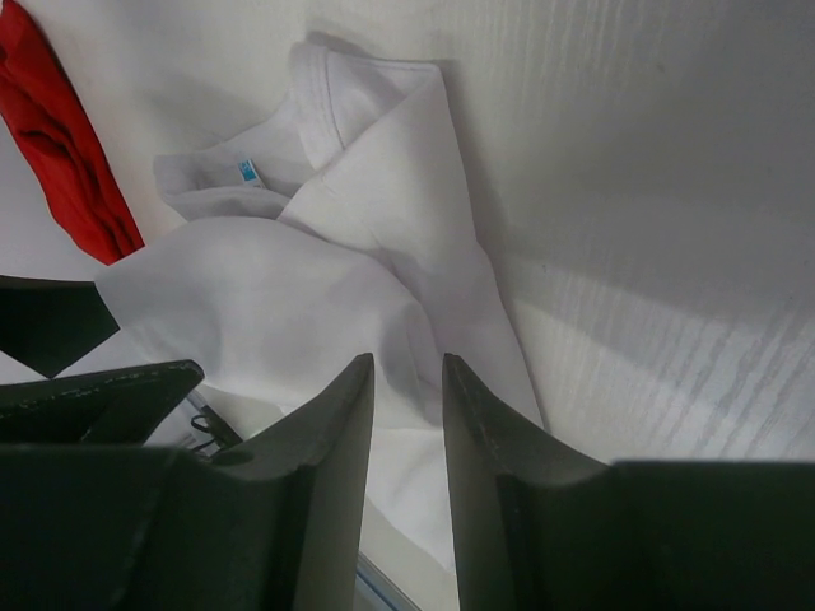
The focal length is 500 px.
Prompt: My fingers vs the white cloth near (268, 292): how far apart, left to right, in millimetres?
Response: That's 58 mm left.

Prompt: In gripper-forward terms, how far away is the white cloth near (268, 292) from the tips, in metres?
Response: Still 0.06 m.

